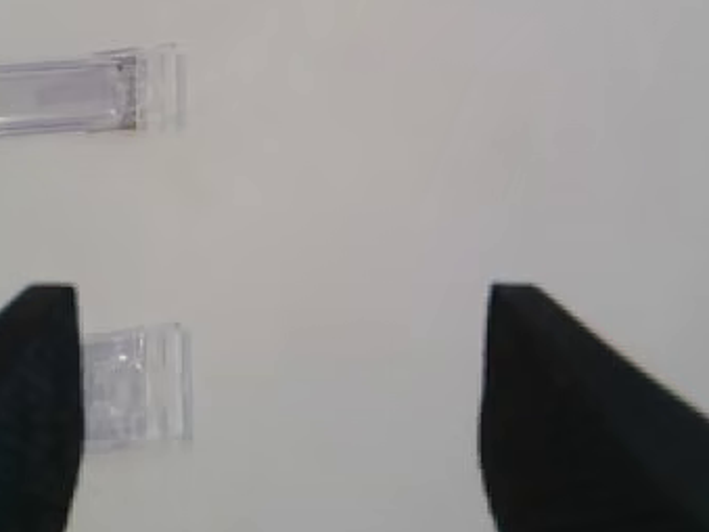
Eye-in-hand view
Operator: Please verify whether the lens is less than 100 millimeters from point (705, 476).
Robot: yes
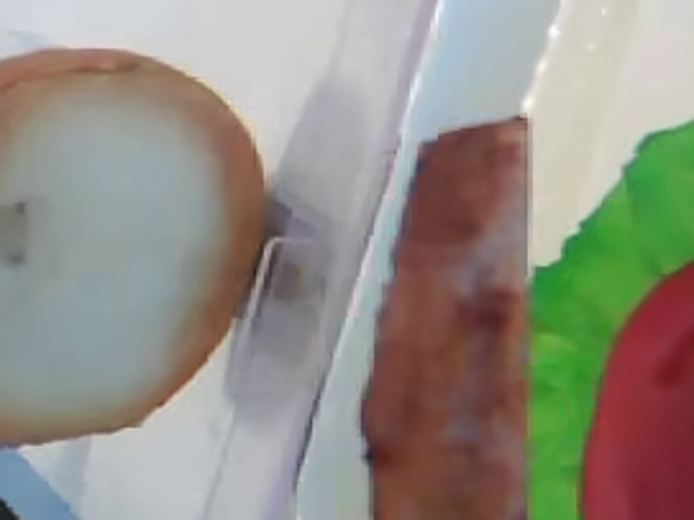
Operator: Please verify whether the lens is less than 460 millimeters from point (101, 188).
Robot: yes
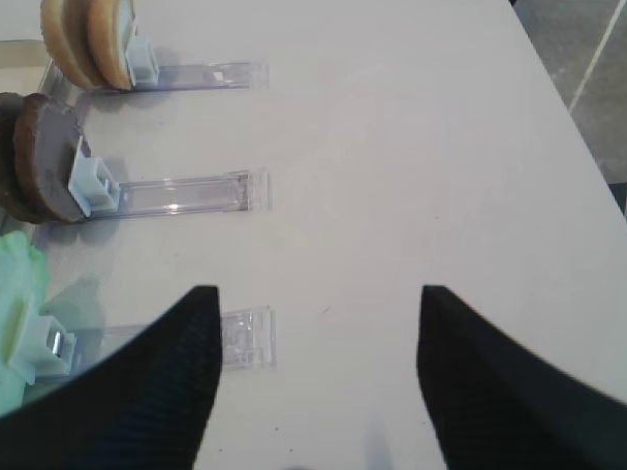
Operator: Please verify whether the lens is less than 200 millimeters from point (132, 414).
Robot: yes
